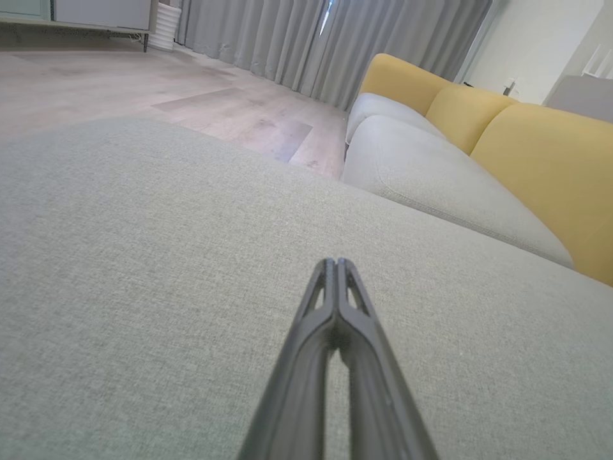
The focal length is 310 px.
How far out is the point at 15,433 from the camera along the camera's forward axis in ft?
0.377

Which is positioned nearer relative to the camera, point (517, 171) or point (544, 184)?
point (544, 184)

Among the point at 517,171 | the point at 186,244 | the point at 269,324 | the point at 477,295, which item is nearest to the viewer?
the point at 269,324

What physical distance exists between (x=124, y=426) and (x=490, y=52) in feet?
10.902

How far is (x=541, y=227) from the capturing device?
76.7cm

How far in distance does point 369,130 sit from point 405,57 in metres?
2.515

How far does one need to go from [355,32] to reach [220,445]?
373.0 cm

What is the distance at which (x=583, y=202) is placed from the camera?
788 millimetres

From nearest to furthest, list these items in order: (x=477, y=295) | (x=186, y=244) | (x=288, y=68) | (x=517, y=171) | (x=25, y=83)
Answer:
(x=186, y=244) < (x=477, y=295) < (x=517, y=171) < (x=25, y=83) < (x=288, y=68)

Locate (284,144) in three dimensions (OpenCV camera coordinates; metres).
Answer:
(-0.119, -0.477, 1.776)

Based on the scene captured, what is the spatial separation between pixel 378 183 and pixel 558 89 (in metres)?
1.550

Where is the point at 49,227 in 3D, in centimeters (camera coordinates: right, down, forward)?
(-16.2, -0.2, 20.6)

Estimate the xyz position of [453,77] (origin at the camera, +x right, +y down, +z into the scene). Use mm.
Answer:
(1556, -1617, 3217)

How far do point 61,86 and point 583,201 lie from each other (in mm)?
2004

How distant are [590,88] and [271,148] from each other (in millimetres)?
1519

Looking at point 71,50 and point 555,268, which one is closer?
point 555,268

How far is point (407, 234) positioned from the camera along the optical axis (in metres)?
0.364

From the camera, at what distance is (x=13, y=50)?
1601 mm

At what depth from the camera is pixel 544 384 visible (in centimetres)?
21.2

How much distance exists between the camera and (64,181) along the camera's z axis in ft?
0.831

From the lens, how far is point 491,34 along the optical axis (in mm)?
2625

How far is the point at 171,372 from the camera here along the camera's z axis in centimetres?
15.0

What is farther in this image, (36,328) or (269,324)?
(269,324)
